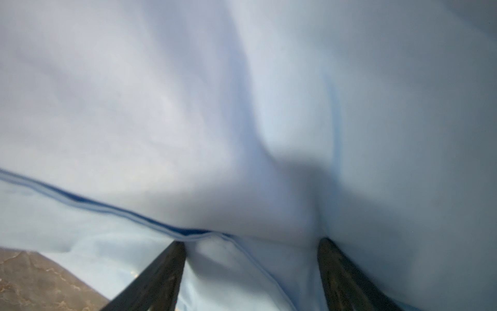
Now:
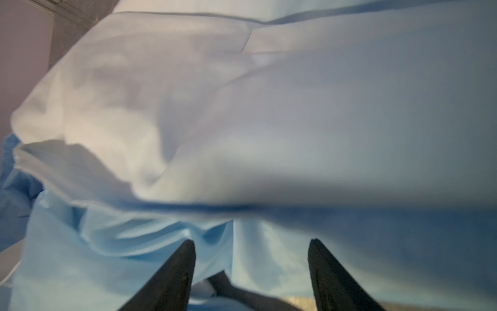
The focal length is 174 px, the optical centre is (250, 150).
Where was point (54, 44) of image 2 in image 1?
out of view
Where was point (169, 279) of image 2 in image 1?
on the gripper
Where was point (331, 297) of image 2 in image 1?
on the gripper
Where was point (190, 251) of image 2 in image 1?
on the gripper
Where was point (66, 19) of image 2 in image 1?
out of view
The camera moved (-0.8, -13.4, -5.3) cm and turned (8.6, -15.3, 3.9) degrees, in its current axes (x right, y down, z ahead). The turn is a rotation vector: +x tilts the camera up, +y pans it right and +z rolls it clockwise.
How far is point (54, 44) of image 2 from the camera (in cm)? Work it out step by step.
Same point in image 1: out of view, so can't triangulate
Depth by eye: about 42.2 cm
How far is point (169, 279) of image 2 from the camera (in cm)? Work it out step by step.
Same point in image 1: it moves with the camera, so can't triangulate
Depth by eye: about 7.3 cm
